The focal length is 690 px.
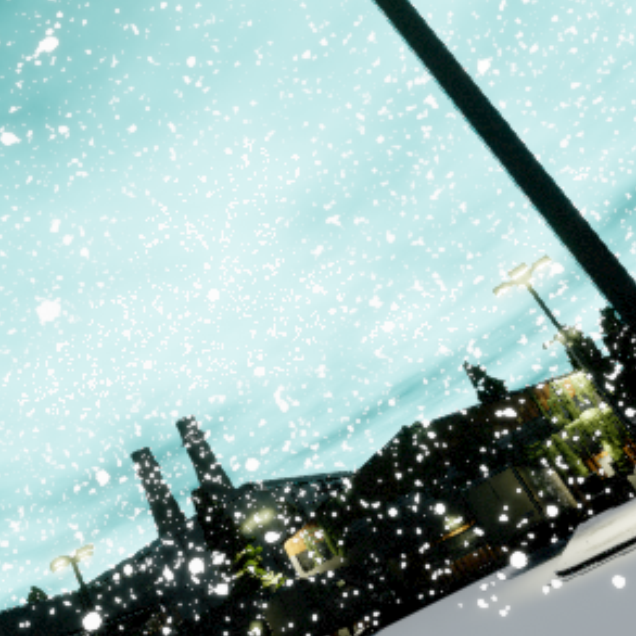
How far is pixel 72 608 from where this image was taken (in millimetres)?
41208

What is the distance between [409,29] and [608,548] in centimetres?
2099

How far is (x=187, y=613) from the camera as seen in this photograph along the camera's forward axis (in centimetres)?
7042

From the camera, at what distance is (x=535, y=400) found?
1825 inches

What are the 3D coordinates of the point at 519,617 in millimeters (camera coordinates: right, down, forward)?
(5545, 8510, 19938)

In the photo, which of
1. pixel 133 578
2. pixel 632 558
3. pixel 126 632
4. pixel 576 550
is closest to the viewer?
pixel 632 558

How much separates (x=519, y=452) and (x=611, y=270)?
146 ft

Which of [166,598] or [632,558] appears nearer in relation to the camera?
[632,558]

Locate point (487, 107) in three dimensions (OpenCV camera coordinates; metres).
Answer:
(1.09, -1.38, 4.86)

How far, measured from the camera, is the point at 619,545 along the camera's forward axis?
2207 centimetres

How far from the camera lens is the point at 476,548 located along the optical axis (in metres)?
46.4

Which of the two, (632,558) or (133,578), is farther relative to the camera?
(133,578)

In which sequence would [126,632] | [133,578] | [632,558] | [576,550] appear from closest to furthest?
[632,558]
[576,550]
[126,632]
[133,578]

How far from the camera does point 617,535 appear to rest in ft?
80.5

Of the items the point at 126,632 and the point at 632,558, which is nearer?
the point at 632,558

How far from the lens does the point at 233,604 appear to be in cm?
4196

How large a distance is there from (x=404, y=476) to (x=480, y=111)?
151 ft

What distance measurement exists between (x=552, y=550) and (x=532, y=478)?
11.2ft

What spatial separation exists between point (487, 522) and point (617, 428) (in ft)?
54.5

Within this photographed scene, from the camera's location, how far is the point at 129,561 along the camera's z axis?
72720mm

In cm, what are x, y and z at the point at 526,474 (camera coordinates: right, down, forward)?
(951, 747, 3350)

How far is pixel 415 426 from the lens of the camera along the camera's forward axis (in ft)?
160

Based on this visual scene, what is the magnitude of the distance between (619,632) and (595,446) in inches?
1333
